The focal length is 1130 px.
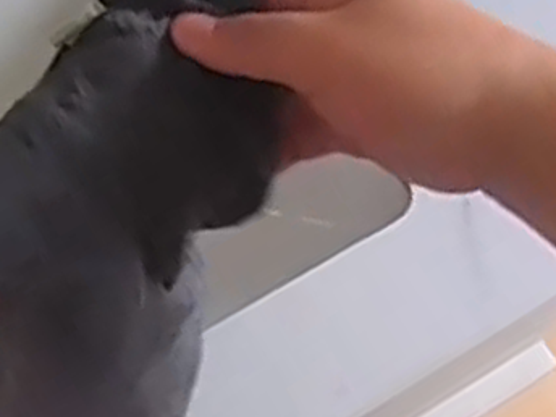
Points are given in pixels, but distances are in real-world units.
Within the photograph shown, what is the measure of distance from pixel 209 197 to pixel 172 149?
25mm

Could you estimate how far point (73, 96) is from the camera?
1.212 ft

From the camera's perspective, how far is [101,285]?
0.377 metres

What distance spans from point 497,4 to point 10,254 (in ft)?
1.650

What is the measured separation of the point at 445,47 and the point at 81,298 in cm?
14.3

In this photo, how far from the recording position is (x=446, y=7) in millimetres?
357

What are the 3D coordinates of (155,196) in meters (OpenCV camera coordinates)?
(-0.042, -0.004, 0.386)

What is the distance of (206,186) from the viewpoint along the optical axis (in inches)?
15.55

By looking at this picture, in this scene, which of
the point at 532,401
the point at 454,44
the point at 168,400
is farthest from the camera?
the point at 532,401

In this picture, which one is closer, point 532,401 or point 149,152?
point 149,152

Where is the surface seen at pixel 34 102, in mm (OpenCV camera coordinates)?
(-80, -35, 367)

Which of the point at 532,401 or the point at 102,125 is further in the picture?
the point at 532,401

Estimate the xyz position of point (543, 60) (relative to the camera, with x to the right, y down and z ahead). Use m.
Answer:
(0.083, -0.046, 0.357)

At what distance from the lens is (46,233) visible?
14.40 inches

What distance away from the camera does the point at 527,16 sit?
778mm

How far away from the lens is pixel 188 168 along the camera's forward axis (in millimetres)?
389

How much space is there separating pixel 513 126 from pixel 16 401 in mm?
183

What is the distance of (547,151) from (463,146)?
26 millimetres

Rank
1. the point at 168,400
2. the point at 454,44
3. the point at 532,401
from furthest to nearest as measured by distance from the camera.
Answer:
the point at 532,401, the point at 168,400, the point at 454,44

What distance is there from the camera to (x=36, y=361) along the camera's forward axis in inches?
14.46

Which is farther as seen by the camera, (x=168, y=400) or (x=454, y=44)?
(x=168, y=400)

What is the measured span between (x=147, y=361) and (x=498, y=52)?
0.160 meters

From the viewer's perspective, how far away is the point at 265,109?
397mm
